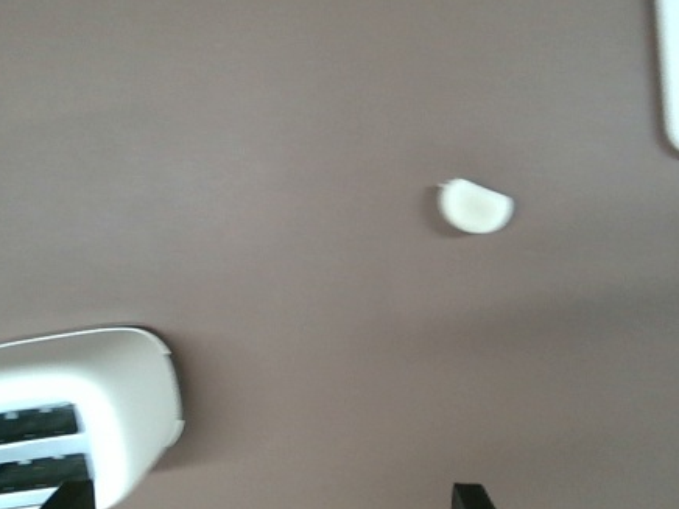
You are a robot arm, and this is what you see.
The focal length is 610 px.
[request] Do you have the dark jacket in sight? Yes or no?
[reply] no
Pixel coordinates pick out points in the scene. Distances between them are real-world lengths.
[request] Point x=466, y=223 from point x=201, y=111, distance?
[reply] 10.9 in
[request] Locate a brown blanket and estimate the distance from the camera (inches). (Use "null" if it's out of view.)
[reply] null
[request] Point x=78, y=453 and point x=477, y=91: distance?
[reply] 19.0 in
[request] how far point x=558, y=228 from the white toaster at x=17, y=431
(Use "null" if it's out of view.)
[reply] 20.7 in
